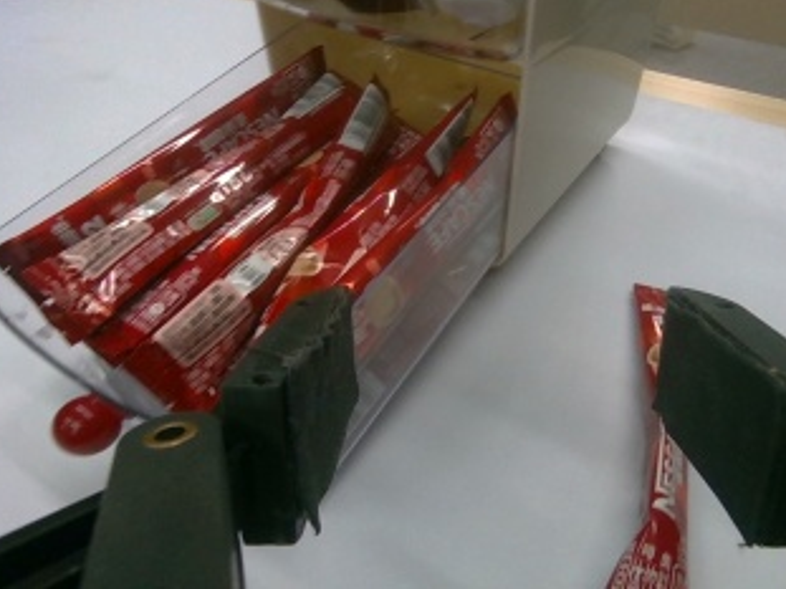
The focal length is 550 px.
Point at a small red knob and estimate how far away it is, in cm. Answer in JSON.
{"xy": [87, 423], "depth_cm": 15.5}
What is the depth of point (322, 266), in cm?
17.2
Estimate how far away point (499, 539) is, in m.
0.170
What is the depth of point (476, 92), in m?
0.213
